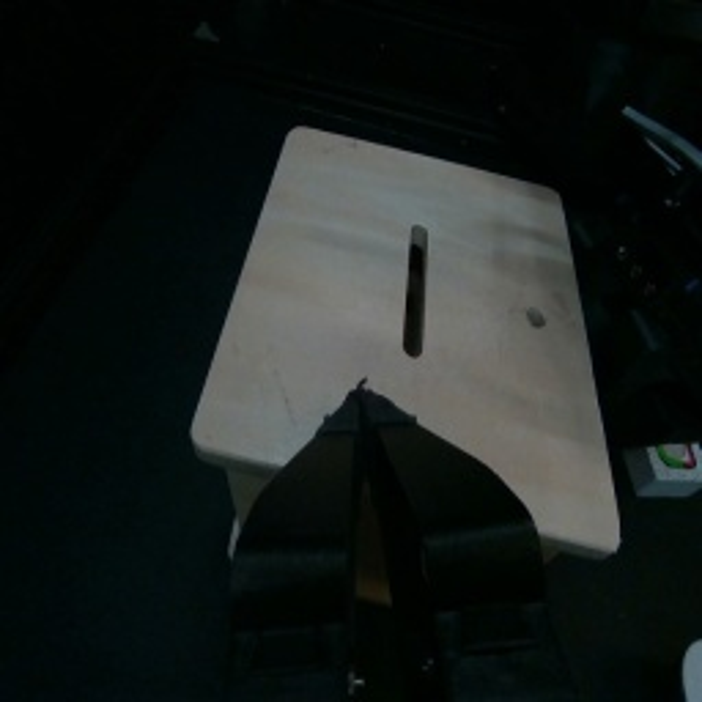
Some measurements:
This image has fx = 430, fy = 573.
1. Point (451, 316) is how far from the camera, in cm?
16.4 centimeters
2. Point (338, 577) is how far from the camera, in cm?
7.1 centimeters
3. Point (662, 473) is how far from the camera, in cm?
30.3 centimeters
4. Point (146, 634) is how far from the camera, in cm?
23.4 centimeters
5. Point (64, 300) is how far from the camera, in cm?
32.5 centimeters
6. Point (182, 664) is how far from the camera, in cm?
23.0 centimeters
